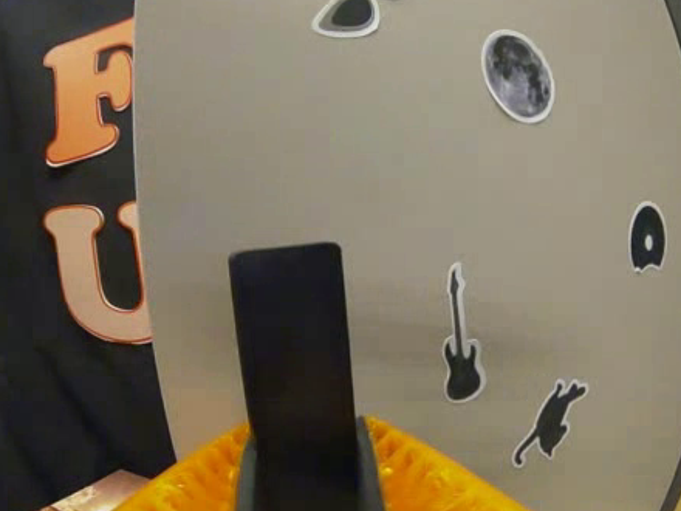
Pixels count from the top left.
The range from the camera to the spot at <129, 281> is 33.6 inches.
Relative to the camera, the spot at <30, 158> sits at a depth of 34.3 inches.
The estimated depth of the spot at <124, 462> from the camera is 35.9 inches.
From the spot at <59, 482> to the spot at <129, 281> it is 22.7 inches.
The distance separating the spot at <124, 462> and the spot at <30, 158> is roughly 29.3 inches.
The distance from the spot at <126, 47> to the spot at <116, 409> is 32.1 inches.
